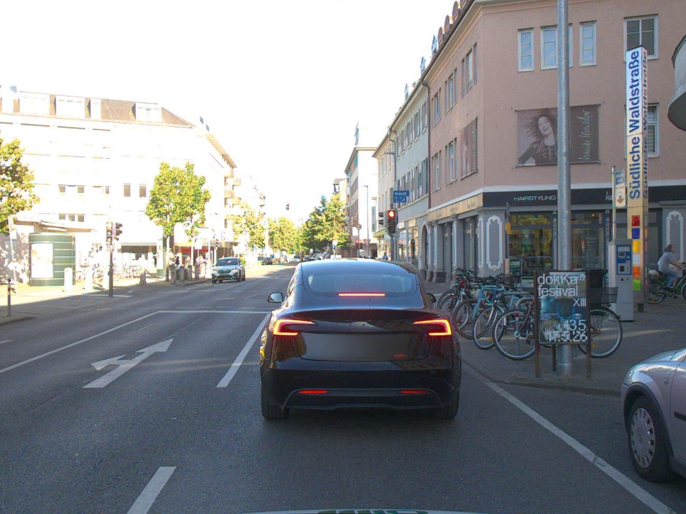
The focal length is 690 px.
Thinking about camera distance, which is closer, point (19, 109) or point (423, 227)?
point (423, 227)

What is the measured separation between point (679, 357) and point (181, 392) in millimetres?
5180

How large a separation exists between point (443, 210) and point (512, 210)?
8.12m

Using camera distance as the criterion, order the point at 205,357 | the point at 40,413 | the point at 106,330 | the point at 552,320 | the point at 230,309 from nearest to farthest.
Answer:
the point at 40,413 → the point at 552,320 → the point at 205,357 → the point at 106,330 → the point at 230,309

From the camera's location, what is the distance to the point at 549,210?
26.9 m

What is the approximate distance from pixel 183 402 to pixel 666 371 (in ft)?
15.1

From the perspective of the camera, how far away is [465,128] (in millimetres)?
30564

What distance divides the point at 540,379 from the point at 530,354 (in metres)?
1.60

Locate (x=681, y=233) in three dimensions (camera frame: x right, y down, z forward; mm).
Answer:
(12299, -804, 25243)

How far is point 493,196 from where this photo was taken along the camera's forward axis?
2725cm

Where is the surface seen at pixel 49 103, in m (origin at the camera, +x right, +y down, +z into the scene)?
(-33.46, -16.74, 78.54)

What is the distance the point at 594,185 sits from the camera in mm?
26120

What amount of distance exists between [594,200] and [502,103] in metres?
5.02

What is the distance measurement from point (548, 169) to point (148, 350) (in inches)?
771

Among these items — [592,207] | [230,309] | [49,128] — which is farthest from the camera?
[49,128]

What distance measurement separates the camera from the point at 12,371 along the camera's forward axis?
9416 mm

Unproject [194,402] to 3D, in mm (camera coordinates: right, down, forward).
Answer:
(-1553, 1451, 7226)

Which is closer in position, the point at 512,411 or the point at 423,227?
the point at 512,411

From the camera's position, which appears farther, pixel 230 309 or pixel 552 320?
pixel 230 309

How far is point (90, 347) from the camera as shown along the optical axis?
11843 mm

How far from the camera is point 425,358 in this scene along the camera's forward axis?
5.75 meters

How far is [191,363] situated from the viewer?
32.4ft

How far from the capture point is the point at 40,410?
6832 millimetres
